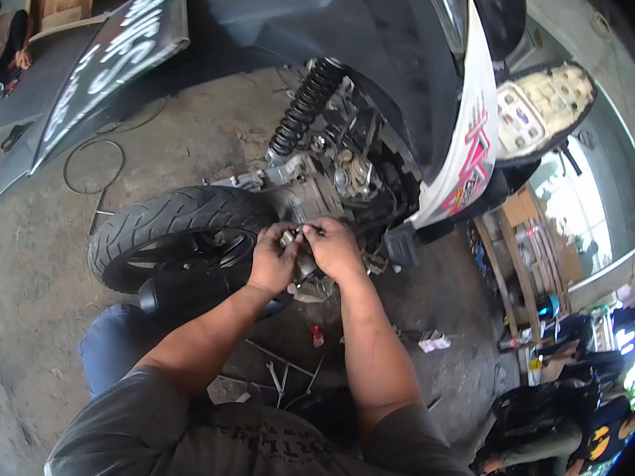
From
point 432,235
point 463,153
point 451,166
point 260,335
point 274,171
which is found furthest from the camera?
point 432,235

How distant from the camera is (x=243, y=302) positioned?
0.370m

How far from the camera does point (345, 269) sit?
0.383 meters

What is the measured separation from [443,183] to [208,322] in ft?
1.273

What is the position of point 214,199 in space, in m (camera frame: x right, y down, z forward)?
(-0.169, -0.065, 0.392)

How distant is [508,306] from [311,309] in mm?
1661

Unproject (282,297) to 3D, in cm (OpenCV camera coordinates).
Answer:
(-8.2, 14.4, 59.2)

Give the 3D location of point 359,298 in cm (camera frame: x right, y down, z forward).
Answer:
(6.4, 9.1, 37.1)

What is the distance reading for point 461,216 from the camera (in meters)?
0.847

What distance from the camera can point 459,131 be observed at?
21.4cm

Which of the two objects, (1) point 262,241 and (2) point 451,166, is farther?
(1) point 262,241

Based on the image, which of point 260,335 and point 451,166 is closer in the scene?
point 451,166

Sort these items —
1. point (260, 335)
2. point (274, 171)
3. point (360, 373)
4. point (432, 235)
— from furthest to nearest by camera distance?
point (432, 235), point (260, 335), point (274, 171), point (360, 373)

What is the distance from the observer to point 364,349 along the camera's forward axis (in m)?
0.344

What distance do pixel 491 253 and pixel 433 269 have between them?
2.376 ft

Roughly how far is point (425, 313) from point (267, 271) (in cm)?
116.0

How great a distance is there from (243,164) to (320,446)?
104.9 cm

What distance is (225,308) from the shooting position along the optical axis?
0.355 m

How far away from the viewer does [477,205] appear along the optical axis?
32.11 inches

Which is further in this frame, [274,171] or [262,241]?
[274,171]

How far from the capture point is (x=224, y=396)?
65.5 centimetres

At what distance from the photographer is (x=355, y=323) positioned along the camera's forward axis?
0.366 m

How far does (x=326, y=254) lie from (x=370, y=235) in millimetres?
217
